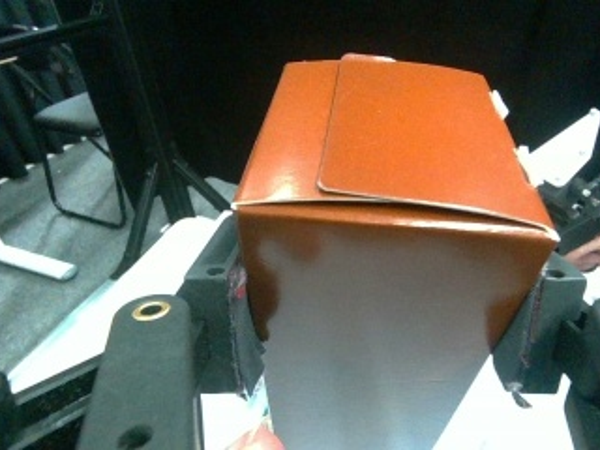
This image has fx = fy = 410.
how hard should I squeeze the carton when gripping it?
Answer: Gently, so it doesn't get crushed.
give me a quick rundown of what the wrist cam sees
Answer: A glossy box is held between two dark gripper jaws, with an orange-brown top and a pale grey-white area on the side facing the camera. Below it is a bright white surface. In the background there's a dark curtain, a folding chair on grey flooring and some black metal framing.
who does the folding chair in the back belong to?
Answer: Can't tell who owns it from a photo.
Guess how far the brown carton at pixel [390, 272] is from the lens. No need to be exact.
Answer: It's 3in away.
